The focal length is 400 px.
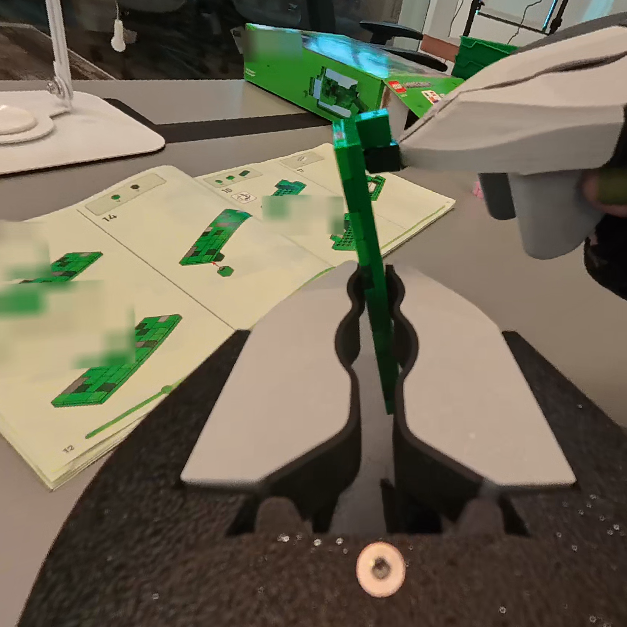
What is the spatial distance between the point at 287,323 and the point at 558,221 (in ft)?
0.293

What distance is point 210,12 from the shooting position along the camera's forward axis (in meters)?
3.052

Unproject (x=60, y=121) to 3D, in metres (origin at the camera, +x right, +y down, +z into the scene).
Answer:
(-0.229, -0.180, 0.405)

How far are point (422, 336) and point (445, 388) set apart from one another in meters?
0.017

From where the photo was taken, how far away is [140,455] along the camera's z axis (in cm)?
7.4

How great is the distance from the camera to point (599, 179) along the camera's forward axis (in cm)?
9.6

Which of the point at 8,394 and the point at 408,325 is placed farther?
the point at 8,394

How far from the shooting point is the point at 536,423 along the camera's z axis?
6.9 cm

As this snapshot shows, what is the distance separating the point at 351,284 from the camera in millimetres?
113

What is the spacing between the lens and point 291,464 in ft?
0.225

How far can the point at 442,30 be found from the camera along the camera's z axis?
365.2 cm

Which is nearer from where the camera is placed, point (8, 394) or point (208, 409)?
point (208, 409)

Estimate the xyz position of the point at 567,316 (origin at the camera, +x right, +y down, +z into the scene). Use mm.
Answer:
(205, 3, 290)

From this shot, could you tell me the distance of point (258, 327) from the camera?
0.099 metres

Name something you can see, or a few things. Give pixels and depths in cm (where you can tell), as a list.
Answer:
- instruction booklet (149, 281)
- thin green brick plate (364, 225): 10.0 cm
- small dark brick (381, 158): 11.0 cm

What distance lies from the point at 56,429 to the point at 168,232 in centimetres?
14.1

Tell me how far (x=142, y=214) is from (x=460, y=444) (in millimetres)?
284
